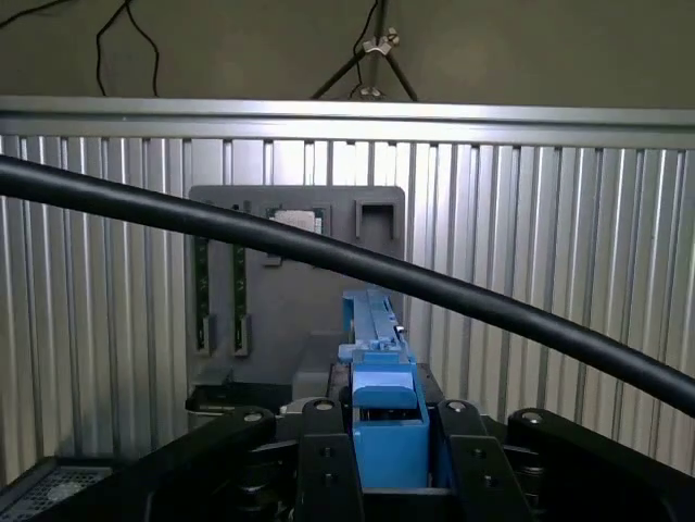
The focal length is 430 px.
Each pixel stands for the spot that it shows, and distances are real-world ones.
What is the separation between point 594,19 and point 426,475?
5.106 feet

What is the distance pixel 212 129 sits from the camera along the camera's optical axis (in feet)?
1.34

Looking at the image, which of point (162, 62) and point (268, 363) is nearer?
point (268, 363)

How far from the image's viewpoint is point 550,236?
1.388 ft

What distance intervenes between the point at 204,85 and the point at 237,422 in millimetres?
1330

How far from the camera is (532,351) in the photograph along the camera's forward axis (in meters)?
0.43

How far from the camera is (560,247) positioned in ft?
1.38

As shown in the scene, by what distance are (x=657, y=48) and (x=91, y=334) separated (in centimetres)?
160.5

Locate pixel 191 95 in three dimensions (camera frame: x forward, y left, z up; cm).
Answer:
(124.1, 45.5, 49.8)

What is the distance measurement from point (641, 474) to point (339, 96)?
120.4 cm

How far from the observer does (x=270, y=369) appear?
1.384 ft

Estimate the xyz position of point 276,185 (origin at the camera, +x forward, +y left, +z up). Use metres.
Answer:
(0.410, 0.068, 0.077)

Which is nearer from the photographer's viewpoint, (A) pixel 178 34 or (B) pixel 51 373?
(B) pixel 51 373

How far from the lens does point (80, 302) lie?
0.42 metres

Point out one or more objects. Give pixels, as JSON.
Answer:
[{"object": "black cable", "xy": [521, 320]}]

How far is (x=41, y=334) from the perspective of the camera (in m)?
0.43

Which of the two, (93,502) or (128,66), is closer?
(93,502)

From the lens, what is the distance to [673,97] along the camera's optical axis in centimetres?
125.9
